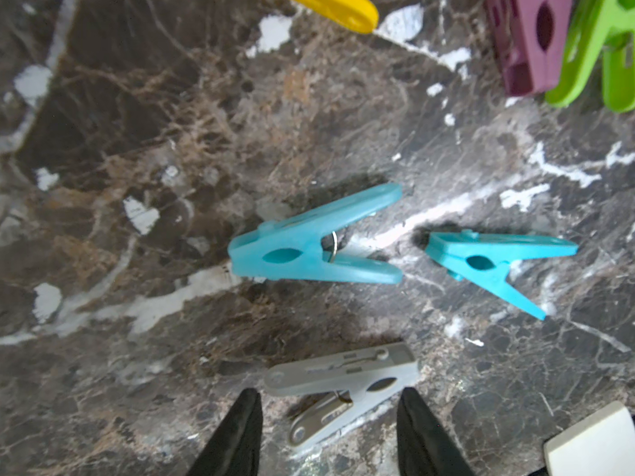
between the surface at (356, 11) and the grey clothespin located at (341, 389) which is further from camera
grey clothespin located at (341, 389)
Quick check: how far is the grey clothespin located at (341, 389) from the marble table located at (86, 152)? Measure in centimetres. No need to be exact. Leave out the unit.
10
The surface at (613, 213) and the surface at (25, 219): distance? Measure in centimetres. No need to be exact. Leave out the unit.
21
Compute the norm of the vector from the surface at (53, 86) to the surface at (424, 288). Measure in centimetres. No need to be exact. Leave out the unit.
13
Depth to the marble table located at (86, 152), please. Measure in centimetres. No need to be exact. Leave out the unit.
9
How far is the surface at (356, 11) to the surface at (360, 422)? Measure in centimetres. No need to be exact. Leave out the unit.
14
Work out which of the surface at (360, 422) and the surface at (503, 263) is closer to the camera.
surface at (503, 263)
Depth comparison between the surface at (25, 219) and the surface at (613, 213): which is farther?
surface at (613, 213)
